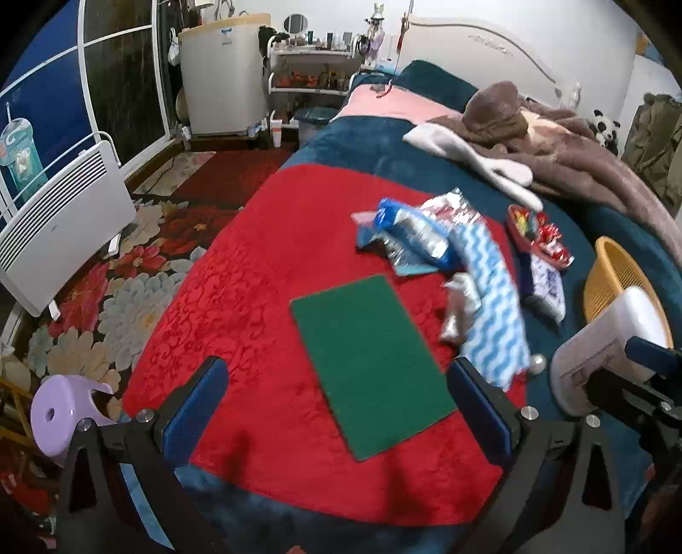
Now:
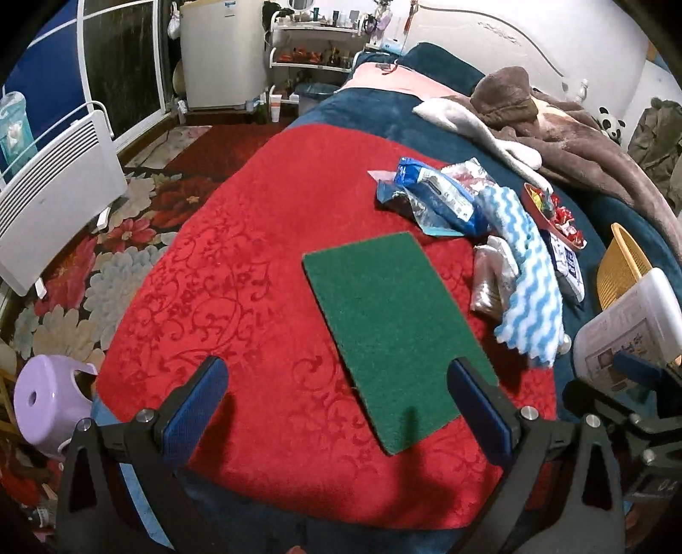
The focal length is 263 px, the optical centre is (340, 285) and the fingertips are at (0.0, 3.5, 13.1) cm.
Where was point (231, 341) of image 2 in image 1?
[235, 371]
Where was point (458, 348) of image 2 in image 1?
[422, 376]
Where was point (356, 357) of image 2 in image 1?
[333, 384]
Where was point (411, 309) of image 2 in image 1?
[381, 344]
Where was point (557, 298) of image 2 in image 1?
[516, 329]
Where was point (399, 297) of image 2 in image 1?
[371, 334]
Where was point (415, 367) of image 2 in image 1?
[383, 391]
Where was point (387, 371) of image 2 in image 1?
[359, 395]
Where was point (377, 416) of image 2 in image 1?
[348, 431]
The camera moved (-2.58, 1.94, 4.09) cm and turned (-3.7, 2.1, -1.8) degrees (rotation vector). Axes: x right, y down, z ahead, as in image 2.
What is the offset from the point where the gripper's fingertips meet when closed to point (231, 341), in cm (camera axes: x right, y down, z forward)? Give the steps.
Same point in image 1: (235, 371)
Lens distortion: small
Corrected for the turn = (235, 371) rotated by (3.7, -2.1, 1.8) degrees = (223, 350)
Parallax in y = 350 − 341 = 9 px, too small to triangulate
Estimated depth ≈ 15.6 cm
Right of the camera ≈ -7.0 cm
Down from the camera ≈ 3.6 cm
From the fingertips = (right, down, depth) − fingertips = (-7.0, 3.6, 15.6) − (0.0, 3.5, 13.1) = (-7.0, 0.1, 2.5) cm
If I closed now, would that point be between the fingertips? no
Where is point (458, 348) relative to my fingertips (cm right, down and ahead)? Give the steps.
Same point in image 1: (422, 376)
Lens distortion: too large to triangulate
Estimated depth ≈ 17.0 cm
Right of the camera ≈ 8.4 cm
Down from the camera ≈ 4.5 cm
From the fingertips = (right, down, depth) − fingertips = (8.4, 4.5, 17.0) − (0.0, 3.5, 13.1) = (8.4, 1.0, 3.9) cm
If I closed now, would that point be between the fingertips? no
